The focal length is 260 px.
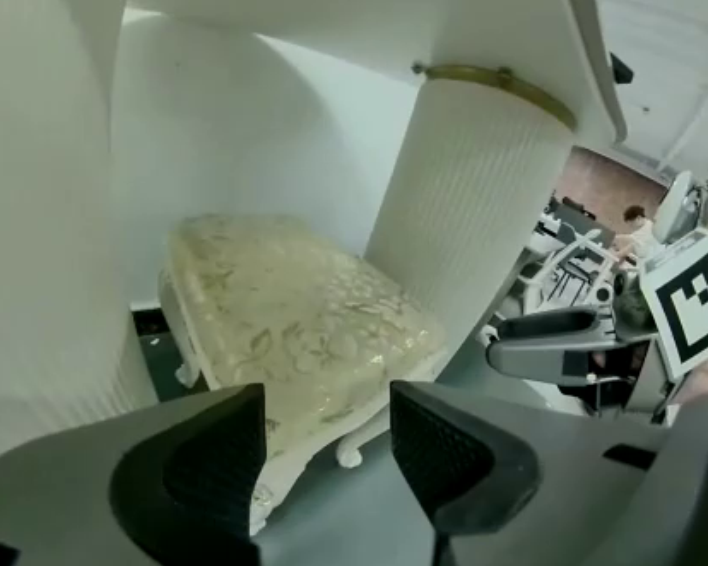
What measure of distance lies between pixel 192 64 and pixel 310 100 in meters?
0.261

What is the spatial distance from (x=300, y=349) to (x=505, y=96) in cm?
38.5

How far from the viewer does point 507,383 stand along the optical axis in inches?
33.44

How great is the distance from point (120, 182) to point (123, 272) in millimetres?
209

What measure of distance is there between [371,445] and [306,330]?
0.484 m

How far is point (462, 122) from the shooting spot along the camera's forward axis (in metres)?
0.303

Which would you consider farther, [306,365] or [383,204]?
[383,204]

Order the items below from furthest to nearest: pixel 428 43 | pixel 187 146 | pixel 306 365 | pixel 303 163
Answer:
pixel 303 163
pixel 187 146
pixel 428 43
pixel 306 365

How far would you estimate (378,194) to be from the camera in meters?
0.772

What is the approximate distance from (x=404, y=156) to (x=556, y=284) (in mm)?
3478

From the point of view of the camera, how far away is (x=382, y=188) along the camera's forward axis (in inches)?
30.22

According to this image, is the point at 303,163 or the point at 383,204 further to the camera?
the point at 303,163

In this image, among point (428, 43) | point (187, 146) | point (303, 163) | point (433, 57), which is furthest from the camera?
point (303, 163)

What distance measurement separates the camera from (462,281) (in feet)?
1.313

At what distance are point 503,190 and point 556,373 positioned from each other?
263 millimetres

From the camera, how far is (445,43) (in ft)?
0.791

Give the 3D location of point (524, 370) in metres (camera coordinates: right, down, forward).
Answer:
(0.129, 0.067, 0.175)

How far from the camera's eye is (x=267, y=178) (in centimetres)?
54.3

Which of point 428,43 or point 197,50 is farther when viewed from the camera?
point 197,50

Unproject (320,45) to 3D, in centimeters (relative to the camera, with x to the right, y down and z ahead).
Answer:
(-5.7, -46.3, 37.8)

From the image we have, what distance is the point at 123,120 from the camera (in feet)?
0.988

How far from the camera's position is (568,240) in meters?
2.253

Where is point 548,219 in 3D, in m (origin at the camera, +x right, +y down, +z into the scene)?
(2.476, -0.750, 2.810)
